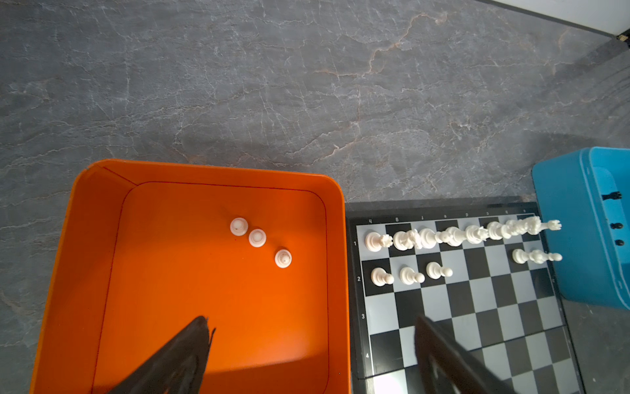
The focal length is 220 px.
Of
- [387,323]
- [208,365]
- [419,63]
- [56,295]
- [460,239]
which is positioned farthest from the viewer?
[419,63]

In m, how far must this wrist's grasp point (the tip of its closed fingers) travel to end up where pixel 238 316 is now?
0.126

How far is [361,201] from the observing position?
24.8 cm

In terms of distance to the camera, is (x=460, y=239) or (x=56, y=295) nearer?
(x=56, y=295)

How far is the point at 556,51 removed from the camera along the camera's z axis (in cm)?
40.1

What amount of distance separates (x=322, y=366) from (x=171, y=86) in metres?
0.291

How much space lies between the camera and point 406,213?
0.788ft

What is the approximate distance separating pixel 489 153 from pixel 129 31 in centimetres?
45.3

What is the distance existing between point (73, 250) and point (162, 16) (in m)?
0.232

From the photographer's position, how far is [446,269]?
0.709 feet

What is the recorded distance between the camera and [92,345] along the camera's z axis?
0.525 ft

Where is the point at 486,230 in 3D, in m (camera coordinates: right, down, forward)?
(0.166, 0.027, 0.210)

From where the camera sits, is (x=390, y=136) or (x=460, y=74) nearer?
(x=390, y=136)

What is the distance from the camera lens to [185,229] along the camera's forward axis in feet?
0.646

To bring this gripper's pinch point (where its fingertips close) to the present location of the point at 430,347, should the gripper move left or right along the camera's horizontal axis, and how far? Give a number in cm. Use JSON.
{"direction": "right", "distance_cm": 4.4}

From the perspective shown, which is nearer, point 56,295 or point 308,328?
point 56,295

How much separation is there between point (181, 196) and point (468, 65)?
426 mm

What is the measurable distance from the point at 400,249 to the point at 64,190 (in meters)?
0.305

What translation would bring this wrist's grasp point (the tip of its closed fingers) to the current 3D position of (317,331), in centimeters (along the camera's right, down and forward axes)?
(0.5, 6.3, 11.1)

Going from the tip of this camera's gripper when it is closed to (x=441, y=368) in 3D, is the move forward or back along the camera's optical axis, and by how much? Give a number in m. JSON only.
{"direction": "back", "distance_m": 0.019}

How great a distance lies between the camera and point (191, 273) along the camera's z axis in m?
0.191

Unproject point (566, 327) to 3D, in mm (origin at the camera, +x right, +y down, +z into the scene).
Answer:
(307, 143, 265)

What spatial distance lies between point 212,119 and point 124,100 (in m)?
0.079

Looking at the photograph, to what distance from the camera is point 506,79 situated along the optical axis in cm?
35.1

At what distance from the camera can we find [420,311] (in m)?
0.222

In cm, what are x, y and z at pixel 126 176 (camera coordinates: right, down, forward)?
(-14.7, -1.8, 17.3)

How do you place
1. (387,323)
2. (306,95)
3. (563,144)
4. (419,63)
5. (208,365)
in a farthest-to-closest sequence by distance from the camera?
(563,144) > (419,63) > (306,95) > (387,323) > (208,365)
